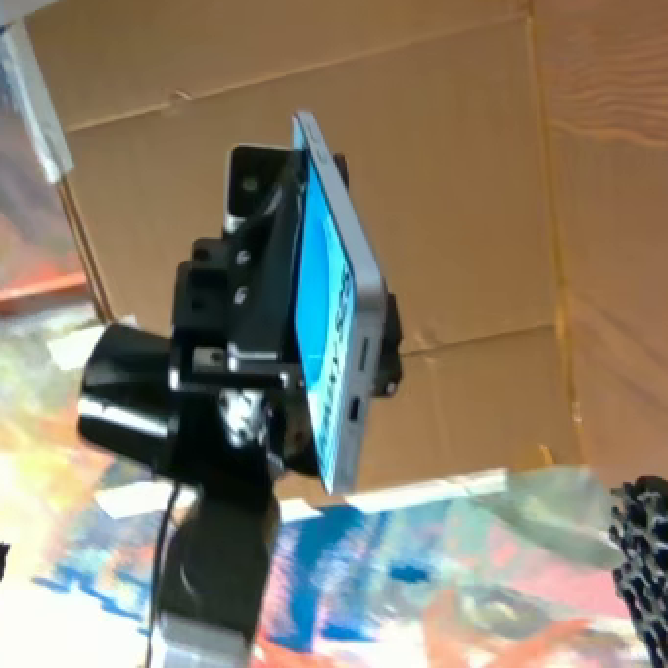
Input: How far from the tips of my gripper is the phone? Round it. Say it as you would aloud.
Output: Eight centimetres.
